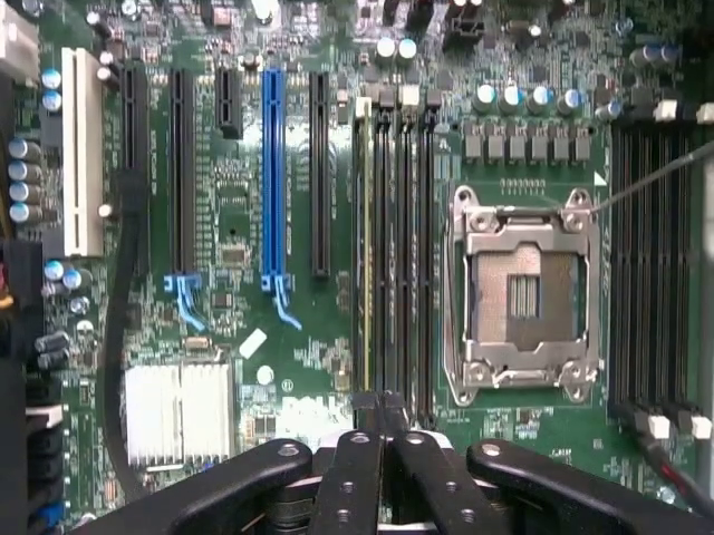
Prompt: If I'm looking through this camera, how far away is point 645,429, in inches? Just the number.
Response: 7.7

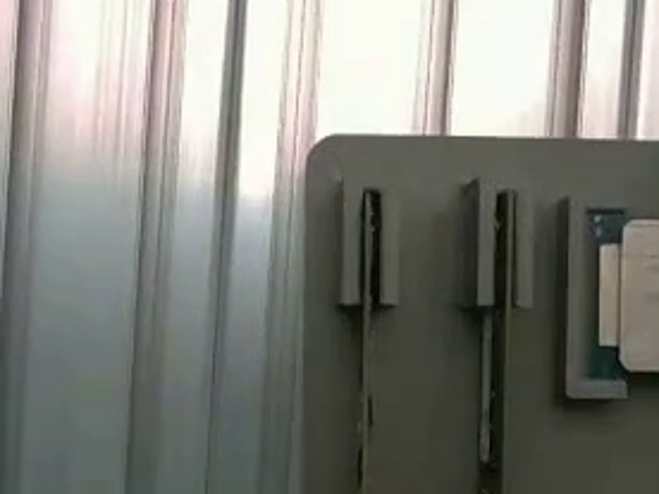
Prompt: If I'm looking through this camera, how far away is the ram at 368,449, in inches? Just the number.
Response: 10.3

